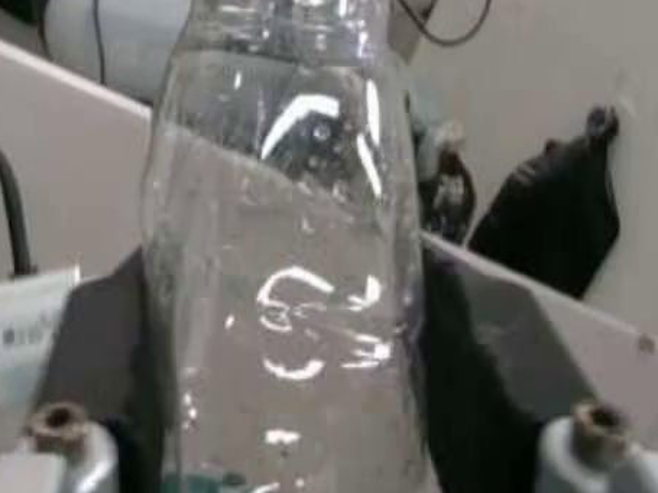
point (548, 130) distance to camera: 188.0 centimeters
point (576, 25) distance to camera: 188.8 centimeters
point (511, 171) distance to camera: 193.1 centimeters
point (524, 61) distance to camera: 198.4 centimeters
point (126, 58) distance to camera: 110.7 centimeters
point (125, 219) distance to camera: 82.5 centimeters
